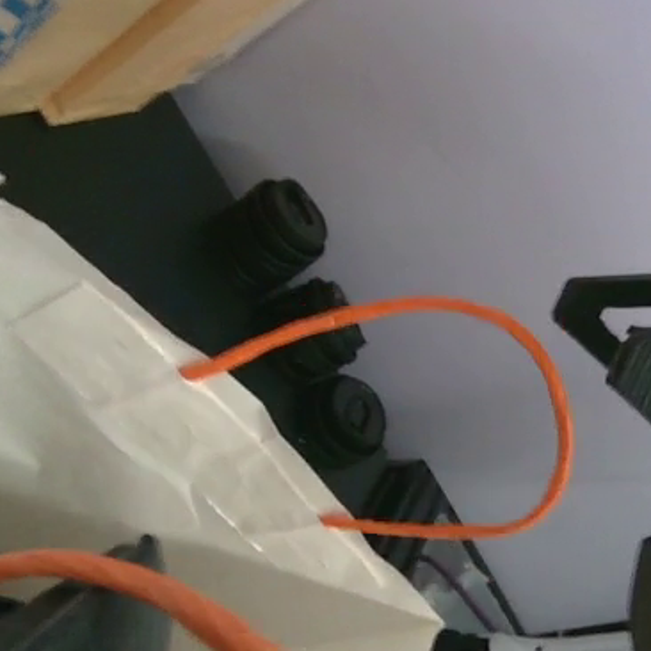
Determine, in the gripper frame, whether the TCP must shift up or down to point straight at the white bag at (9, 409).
down
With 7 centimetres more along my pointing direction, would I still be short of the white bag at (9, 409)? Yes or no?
yes
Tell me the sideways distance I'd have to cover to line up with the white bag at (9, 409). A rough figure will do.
14 centimetres left
